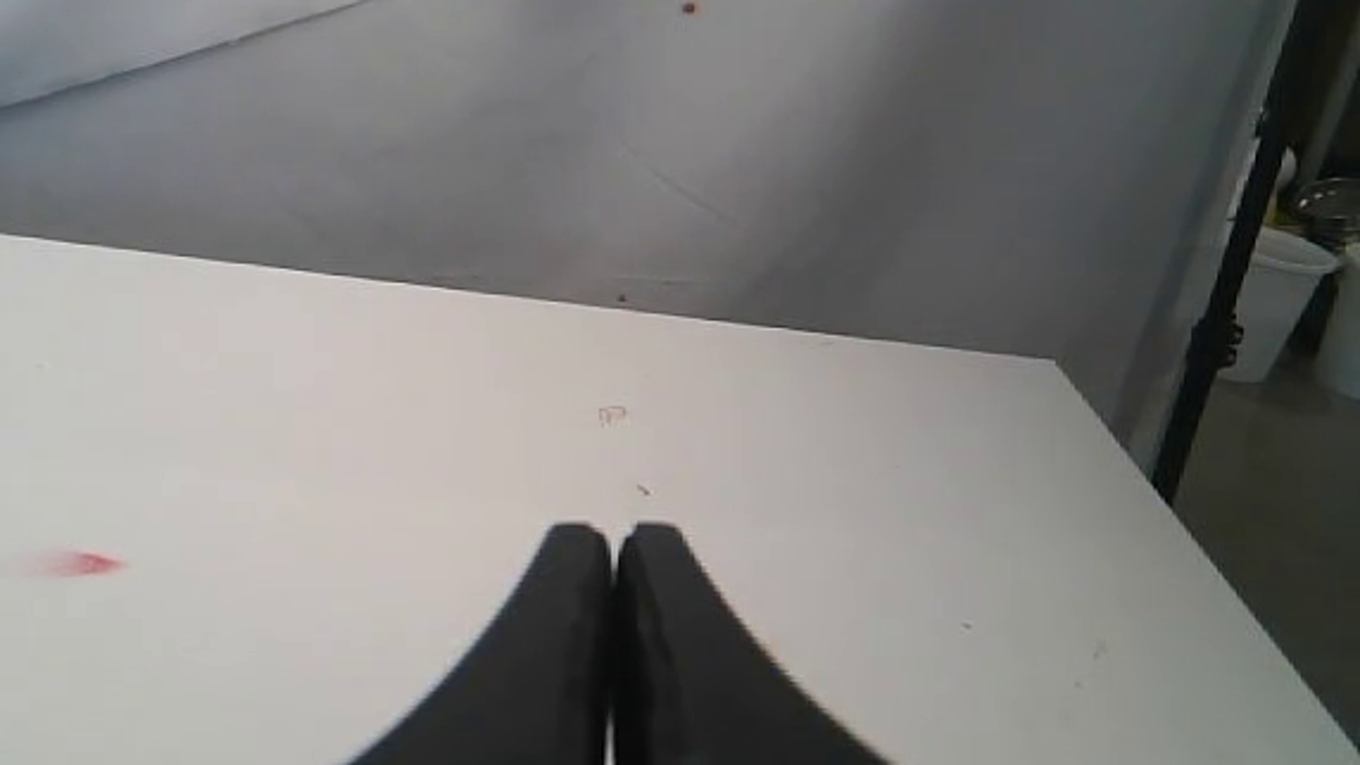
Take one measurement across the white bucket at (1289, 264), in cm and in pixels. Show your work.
Real span ≈ 32.3 cm
Edges: (1257, 380), (1301, 237)
Span in the image = √((1301 − 1257)² + (380 − 237)²) = 150 px
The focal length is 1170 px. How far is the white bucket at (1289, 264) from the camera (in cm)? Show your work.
Distance from the camera = focal length × real span ÷ span in the image = 1170 × 32.3 ÷ 150 = 251.9 cm
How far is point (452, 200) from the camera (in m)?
0.99
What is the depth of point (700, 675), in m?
0.09
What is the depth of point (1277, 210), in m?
2.94
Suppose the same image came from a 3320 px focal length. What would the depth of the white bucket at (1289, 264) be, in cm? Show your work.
Distance from the camera = focal length × real span ÷ span in the image = 3320 × 32.3 ÷ 150 = 714.9 cm
